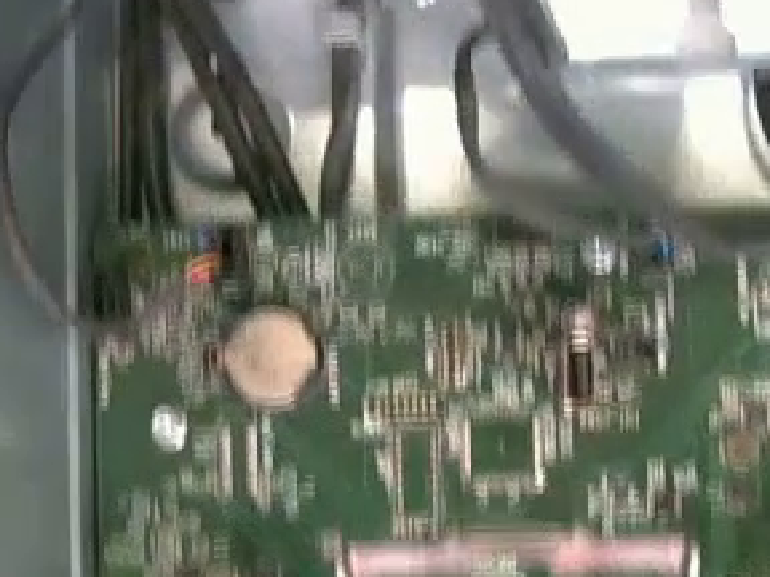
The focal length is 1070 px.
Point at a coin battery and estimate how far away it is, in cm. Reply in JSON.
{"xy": [271, 353], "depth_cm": 22.5}
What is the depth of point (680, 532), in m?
0.227
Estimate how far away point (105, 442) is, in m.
0.231
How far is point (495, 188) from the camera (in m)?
0.242
